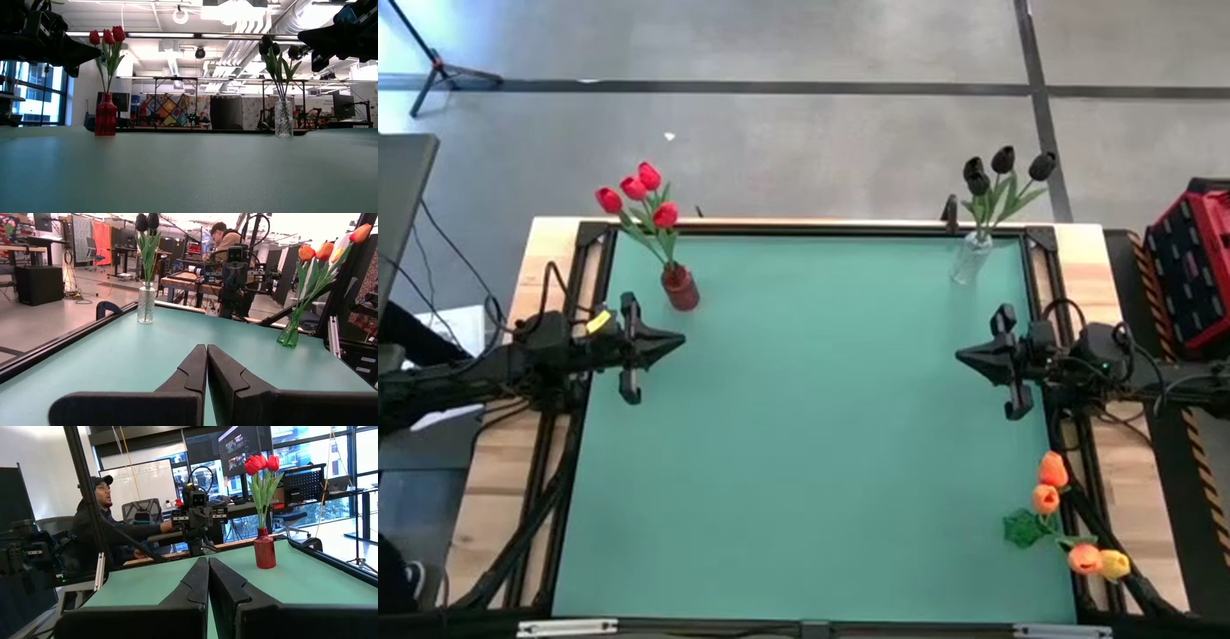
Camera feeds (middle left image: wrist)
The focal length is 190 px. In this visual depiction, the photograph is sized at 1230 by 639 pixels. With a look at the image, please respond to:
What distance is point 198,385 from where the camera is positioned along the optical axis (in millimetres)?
62

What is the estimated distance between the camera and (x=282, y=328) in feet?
2.52

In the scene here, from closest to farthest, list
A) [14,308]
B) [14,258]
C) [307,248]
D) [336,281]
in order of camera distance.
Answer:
[307,248], [336,281], [14,308], [14,258]

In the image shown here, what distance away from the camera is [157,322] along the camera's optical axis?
665 mm

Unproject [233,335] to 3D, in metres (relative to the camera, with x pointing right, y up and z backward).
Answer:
(0.146, -0.049, -0.645)

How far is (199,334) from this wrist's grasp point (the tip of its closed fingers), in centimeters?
50.7

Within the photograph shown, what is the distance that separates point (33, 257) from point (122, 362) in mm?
4044

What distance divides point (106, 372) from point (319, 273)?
2.024ft

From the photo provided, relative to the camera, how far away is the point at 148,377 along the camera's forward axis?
38.1 centimetres

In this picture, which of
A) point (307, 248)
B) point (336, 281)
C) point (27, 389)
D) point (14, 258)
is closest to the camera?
point (27, 389)

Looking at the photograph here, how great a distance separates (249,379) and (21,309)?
3729mm

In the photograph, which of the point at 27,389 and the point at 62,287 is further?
the point at 62,287

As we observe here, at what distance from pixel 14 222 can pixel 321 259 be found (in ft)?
14.28

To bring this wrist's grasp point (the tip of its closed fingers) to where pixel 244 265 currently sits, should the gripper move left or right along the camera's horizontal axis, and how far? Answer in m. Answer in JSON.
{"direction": "right", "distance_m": 0.142}

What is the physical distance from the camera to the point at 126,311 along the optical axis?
27.78 inches

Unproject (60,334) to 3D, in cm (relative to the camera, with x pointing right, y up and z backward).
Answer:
(-155.5, -16.2, -228.2)

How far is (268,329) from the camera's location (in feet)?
2.46

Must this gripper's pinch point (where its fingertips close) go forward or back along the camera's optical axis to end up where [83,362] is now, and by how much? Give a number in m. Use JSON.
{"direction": "forward", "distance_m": 0.282}

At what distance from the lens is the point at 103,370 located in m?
0.38

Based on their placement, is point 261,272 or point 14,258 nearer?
point 261,272

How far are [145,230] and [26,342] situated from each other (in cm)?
223.9

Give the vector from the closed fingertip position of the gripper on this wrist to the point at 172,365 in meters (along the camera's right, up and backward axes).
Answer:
(-0.051, -0.080, -0.322)

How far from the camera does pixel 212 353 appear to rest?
91 millimetres

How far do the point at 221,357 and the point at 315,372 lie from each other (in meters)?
0.52

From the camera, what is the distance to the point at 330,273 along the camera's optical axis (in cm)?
55.5

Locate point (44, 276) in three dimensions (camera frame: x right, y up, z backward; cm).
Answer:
(-234.6, 72.5, -304.6)
